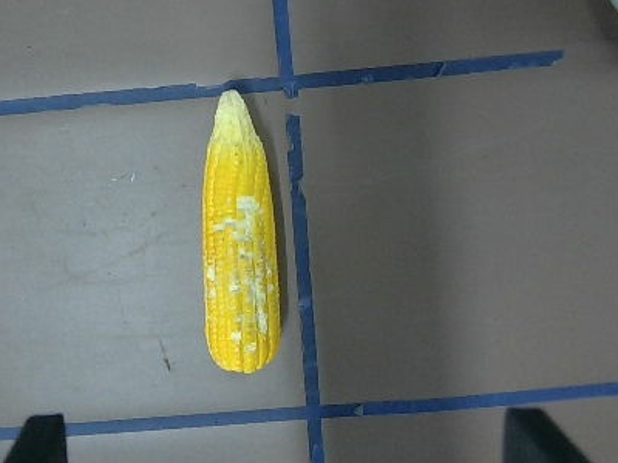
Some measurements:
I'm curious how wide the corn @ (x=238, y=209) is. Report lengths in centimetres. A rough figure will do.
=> 5 cm.
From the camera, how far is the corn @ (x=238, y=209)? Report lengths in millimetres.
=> 443 mm.
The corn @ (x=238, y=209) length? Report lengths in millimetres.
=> 179 mm.
